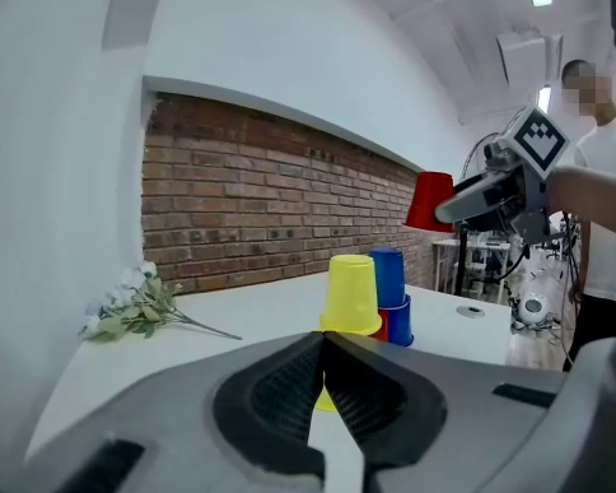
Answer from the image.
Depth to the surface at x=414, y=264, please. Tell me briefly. Close to 167.5cm.
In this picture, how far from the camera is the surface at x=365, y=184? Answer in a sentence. It's about 117.7cm away.
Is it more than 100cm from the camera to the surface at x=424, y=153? yes
